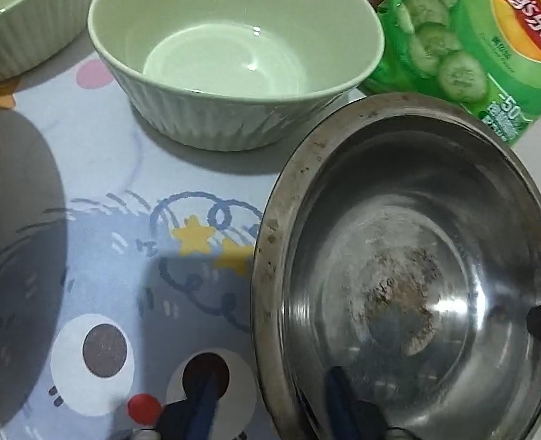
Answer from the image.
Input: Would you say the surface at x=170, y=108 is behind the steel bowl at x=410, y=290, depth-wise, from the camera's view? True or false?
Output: False.
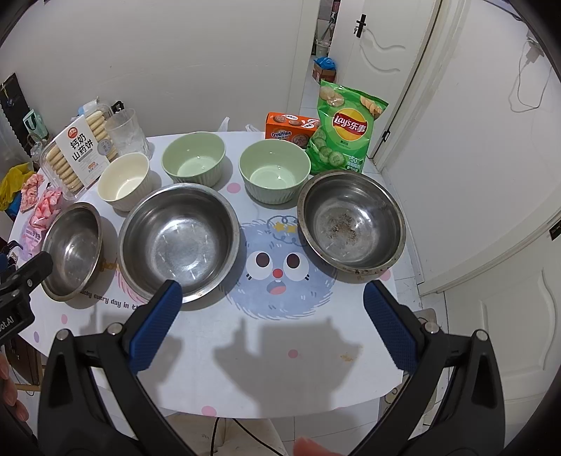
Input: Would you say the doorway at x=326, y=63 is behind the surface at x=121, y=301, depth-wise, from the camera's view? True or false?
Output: True.
